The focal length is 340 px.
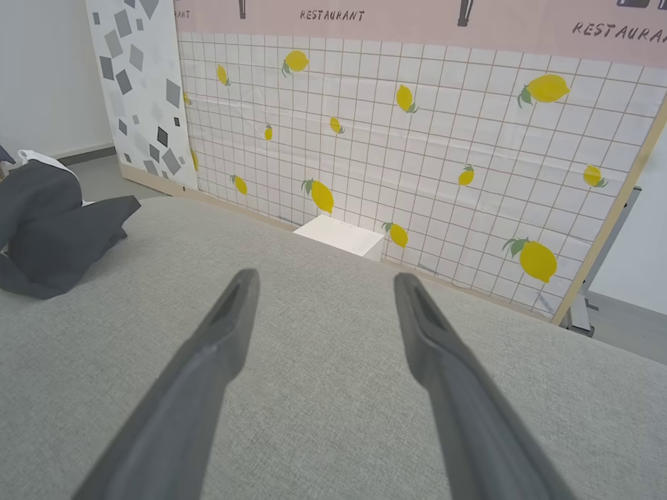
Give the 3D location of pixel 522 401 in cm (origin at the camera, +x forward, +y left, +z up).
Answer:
(26.9, -14.5, -11.7)

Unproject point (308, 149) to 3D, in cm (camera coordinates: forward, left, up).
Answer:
(94.5, 7.0, 27.8)

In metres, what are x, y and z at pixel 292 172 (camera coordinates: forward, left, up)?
(1.007, 0.124, 0.229)

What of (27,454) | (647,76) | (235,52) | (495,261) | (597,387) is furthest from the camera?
(235,52)

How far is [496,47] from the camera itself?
0.644m

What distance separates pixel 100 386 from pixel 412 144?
741 millimetres

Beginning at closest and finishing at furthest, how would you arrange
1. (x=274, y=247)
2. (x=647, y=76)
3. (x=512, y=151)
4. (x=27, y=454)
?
(x=27, y=454) < (x=274, y=247) < (x=647, y=76) < (x=512, y=151)

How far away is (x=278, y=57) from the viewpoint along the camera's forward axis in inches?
34.43

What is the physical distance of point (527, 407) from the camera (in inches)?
10.44

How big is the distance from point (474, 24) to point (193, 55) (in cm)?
80.3

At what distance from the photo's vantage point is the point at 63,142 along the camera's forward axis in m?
1.573

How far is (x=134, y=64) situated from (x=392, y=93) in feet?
3.165

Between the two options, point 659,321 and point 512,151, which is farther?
point 659,321

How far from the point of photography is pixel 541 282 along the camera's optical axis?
771 mm

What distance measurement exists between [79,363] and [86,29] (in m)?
1.893

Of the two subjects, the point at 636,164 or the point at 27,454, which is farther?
the point at 636,164

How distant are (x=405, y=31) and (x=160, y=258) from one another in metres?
0.661

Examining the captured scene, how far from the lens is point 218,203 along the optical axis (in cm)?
125.0

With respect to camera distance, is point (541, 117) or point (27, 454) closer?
point (27, 454)

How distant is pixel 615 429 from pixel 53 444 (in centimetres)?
39.6

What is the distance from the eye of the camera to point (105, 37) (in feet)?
3.829

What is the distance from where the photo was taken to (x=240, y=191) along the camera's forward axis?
1153 mm

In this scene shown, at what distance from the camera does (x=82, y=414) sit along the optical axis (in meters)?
0.224
